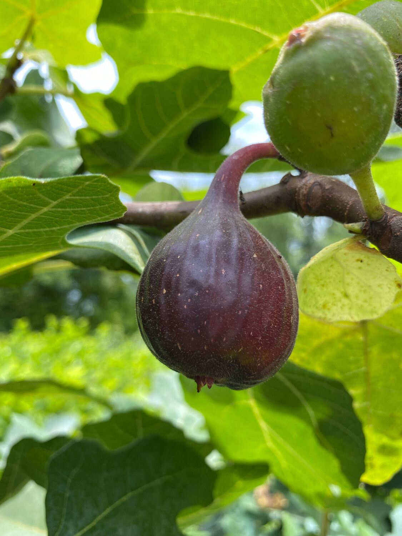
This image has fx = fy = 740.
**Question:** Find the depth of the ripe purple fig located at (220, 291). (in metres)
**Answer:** approx. 0.195 m

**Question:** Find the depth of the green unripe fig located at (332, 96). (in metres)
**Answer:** approx. 0.171 m

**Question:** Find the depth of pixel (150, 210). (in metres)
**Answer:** approx. 0.272 m

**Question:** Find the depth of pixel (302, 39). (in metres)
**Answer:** approx. 0.173 m

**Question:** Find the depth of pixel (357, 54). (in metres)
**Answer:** approx. 0.171 m

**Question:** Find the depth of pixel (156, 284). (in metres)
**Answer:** approx. 0.204 m

